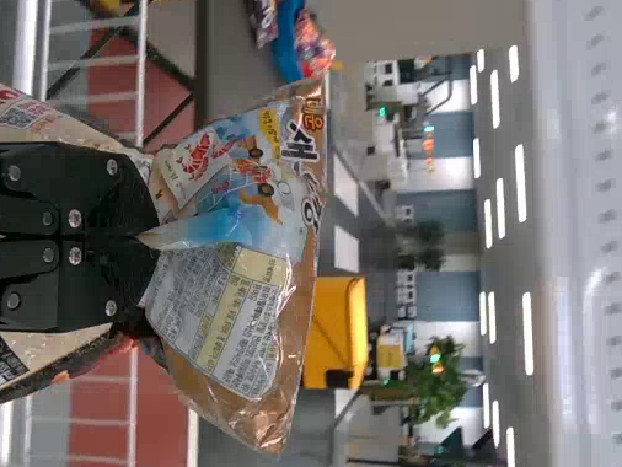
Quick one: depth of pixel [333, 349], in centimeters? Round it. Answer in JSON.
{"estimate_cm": 322}

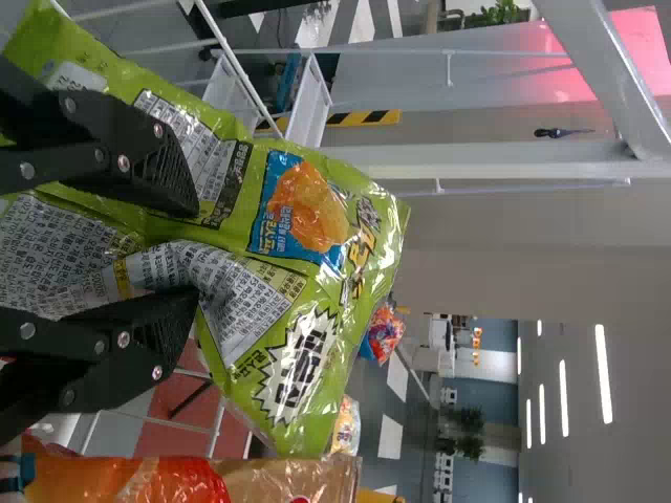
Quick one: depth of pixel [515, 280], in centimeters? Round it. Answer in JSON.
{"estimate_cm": 164}

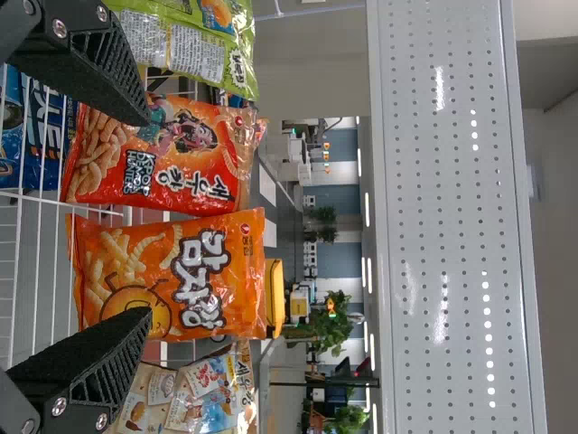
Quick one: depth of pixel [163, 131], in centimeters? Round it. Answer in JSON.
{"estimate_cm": 43}

